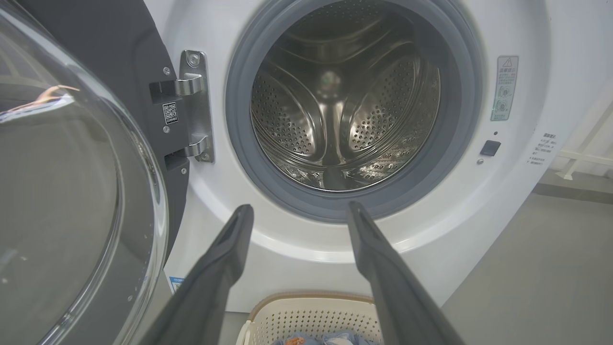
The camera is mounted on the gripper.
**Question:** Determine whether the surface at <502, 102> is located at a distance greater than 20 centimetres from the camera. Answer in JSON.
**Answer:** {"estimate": true}

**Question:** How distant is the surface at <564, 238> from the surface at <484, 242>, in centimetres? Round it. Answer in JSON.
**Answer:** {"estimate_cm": 88}

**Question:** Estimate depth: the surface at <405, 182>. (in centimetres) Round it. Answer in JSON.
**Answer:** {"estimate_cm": 38}

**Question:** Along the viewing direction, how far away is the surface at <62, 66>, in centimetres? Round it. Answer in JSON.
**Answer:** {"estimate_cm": 13}

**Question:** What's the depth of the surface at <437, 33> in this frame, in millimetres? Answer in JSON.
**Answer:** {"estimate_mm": 255}

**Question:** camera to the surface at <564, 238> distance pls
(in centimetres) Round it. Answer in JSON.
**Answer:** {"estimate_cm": 88}

